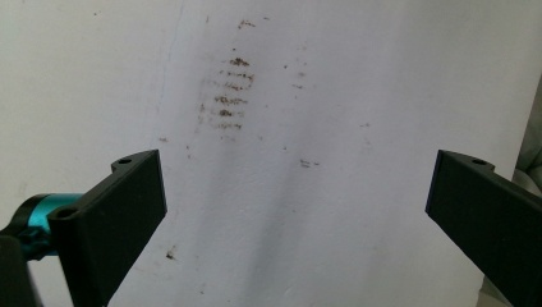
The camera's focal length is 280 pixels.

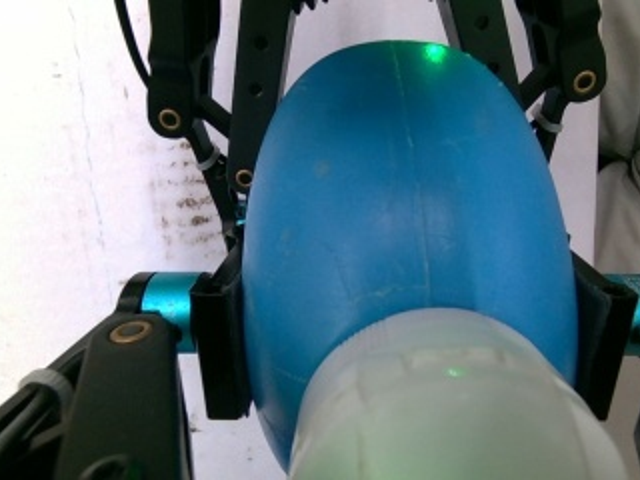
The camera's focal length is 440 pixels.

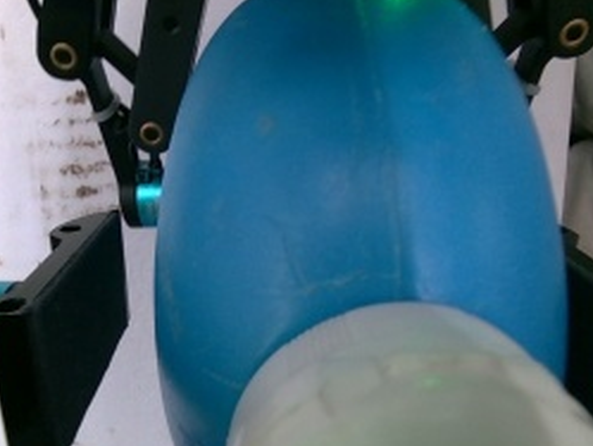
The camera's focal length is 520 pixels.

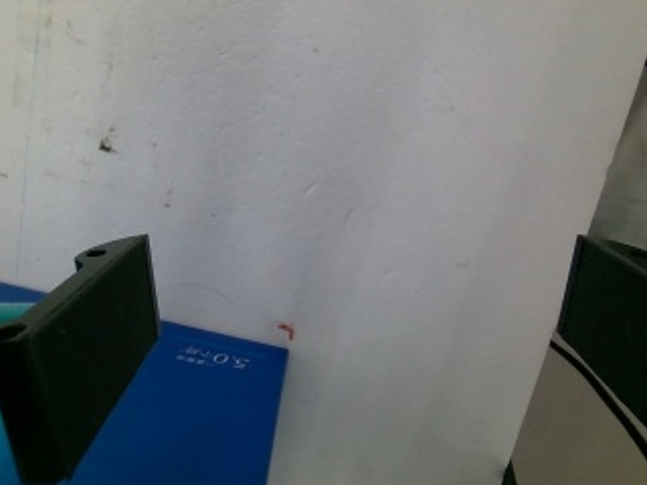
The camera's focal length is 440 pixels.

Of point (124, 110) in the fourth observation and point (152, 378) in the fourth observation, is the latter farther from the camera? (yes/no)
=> No
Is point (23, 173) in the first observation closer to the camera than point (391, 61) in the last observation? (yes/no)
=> No
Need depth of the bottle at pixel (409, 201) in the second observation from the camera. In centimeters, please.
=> 5.8 cm
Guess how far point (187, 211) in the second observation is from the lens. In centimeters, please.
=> 26.6 cm
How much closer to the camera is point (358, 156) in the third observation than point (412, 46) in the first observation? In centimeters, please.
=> 17.2 cm
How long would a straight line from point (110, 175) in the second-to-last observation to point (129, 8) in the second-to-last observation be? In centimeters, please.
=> 8.0 cm
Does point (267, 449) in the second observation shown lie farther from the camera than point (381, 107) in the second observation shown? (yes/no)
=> Yes
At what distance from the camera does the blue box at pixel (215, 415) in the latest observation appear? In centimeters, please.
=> 17.8 cm
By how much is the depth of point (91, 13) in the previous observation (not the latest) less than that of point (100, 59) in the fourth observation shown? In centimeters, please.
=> 11.8 cm
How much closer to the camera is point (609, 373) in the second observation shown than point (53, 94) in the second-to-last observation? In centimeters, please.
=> 16.9 cm
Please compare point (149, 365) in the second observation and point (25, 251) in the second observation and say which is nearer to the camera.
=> Point (149, 365) in the second observation
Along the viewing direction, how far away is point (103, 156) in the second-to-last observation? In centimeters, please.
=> 24.8 cm
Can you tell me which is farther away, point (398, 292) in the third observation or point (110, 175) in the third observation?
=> Point (110, 175) in the third observation
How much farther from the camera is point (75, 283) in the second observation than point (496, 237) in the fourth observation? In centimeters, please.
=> 4.3 cm
